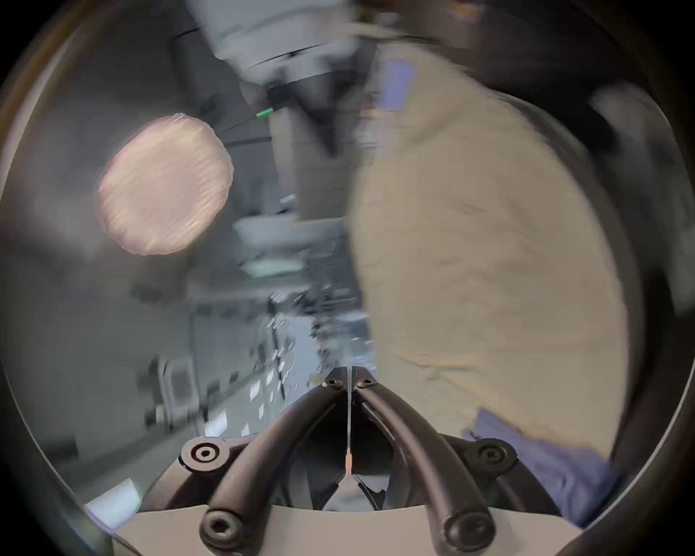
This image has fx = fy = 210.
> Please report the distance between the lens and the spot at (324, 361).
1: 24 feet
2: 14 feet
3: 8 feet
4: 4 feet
1
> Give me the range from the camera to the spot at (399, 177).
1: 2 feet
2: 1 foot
1
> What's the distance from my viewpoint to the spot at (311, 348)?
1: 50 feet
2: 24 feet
2
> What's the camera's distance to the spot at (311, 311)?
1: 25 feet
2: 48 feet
1
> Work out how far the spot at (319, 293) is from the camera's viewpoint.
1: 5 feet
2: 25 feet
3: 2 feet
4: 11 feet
4
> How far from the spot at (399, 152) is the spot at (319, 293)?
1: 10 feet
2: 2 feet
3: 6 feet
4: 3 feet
1
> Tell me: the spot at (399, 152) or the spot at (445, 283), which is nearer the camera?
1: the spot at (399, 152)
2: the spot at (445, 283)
2
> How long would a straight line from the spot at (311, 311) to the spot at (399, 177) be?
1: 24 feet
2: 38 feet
1
